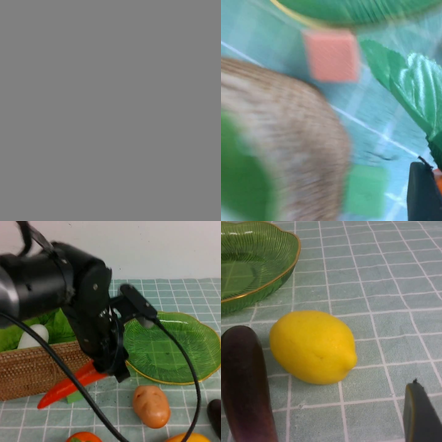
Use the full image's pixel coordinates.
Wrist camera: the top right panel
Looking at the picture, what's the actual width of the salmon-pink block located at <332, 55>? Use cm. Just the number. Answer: 3.8
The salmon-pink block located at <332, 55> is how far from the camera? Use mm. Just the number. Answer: 205
